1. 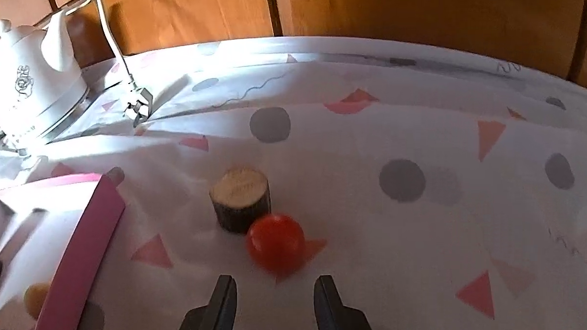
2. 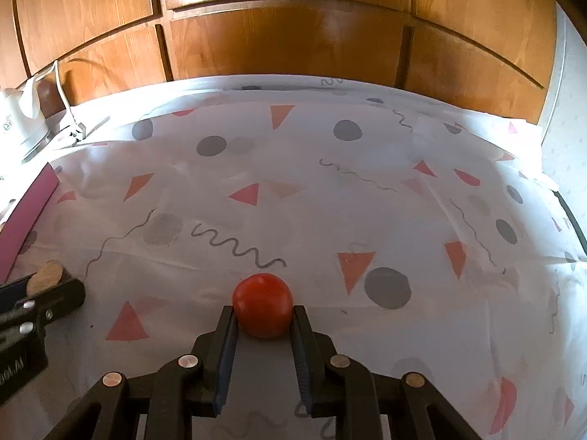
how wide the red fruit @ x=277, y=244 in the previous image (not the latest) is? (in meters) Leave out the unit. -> 0.029
